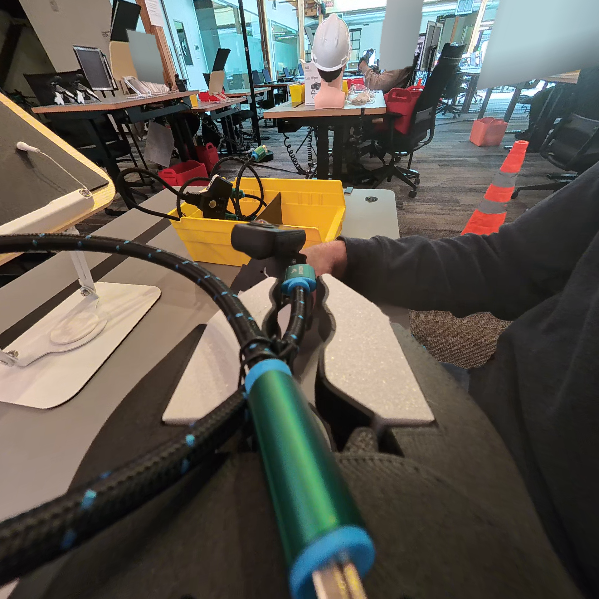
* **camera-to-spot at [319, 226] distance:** 60cm
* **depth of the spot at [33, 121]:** 35cm
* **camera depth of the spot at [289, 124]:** 174cm
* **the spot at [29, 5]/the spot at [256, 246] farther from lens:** The spot at [29, 5]
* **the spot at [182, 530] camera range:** 4cm
